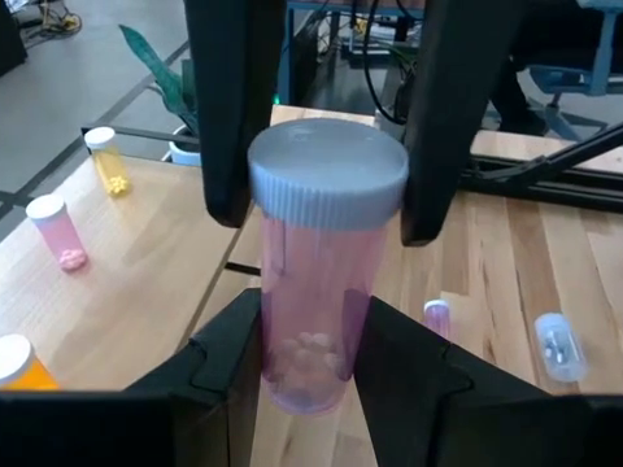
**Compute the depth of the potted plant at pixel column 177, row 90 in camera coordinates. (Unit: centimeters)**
55.0cm

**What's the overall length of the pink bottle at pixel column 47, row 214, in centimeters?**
6.5cm

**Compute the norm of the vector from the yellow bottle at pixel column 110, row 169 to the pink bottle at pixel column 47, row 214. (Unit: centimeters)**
10.7cm

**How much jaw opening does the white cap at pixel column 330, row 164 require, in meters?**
0.027m

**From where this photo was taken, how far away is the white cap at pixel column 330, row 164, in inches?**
2.8in

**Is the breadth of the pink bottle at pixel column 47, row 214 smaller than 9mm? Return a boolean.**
false

